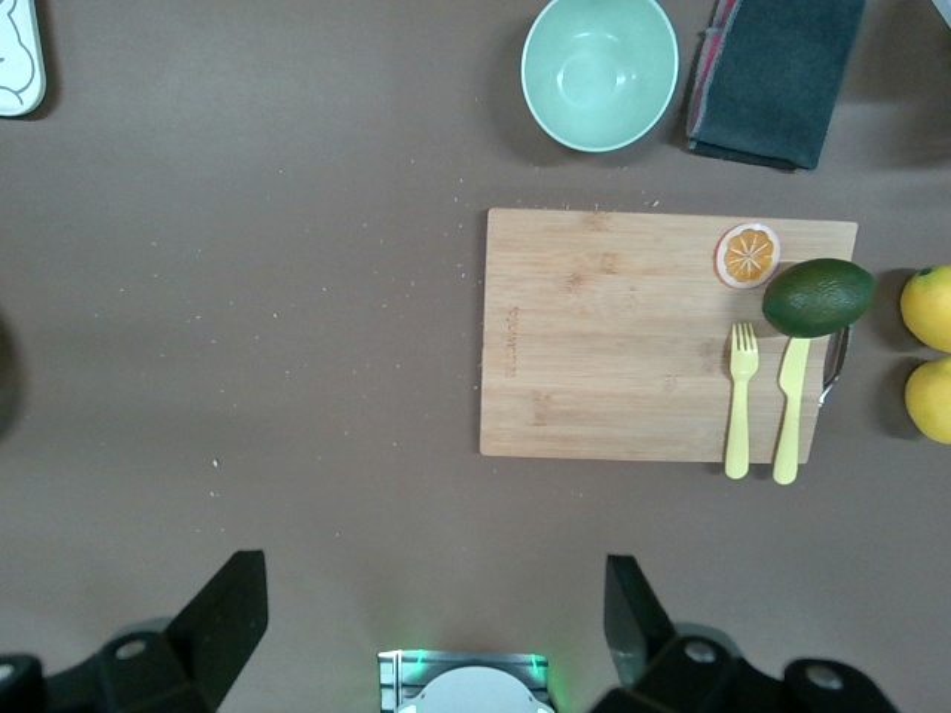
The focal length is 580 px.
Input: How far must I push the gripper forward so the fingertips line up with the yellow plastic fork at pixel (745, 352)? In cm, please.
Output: 36.3 centimetres more.
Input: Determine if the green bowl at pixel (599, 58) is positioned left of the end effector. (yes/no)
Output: no
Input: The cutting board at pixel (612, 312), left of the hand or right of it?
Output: Right!
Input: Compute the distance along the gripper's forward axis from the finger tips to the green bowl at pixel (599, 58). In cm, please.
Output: 33.7 centimetres forward.
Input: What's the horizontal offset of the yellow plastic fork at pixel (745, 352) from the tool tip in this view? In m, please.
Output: For the yellow plastic fork at pixel (745, 352): 0.258 metres right.
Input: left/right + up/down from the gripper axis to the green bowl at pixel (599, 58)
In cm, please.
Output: The sideways and vertical offset from the gripper's axis to the green bowl at pixel (599, 58) is 11.3 centimetres right and 26.9 centimetres up.
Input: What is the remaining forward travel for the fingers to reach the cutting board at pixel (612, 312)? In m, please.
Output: Roughly 0.371 metres.
